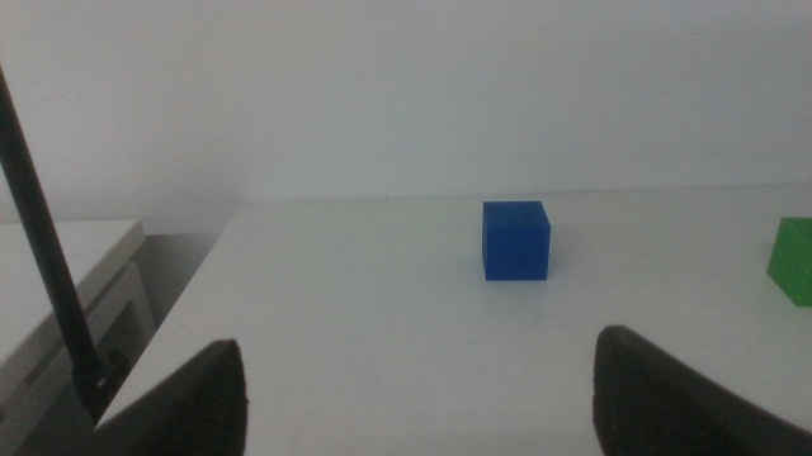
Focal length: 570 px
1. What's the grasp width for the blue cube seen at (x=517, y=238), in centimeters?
From the image, the width of the blue cube seen at (x=517, y=238) is estimated at 5.4 centimeters.
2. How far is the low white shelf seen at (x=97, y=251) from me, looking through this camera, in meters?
The range from the camera to the low white shelf seen at (x=97, y=251) is 0.579 meters.
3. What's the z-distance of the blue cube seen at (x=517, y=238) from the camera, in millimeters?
Looking through the camera, the blue cube seen at (x=517, y=238) is about 464 millimeters away.
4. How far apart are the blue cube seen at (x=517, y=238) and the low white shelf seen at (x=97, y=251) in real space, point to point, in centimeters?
The segment joining the blue cube seen at (x=517, y=238) and the low white shelf seen at (x=97, y=251) has a length of 41.7 centimeters.
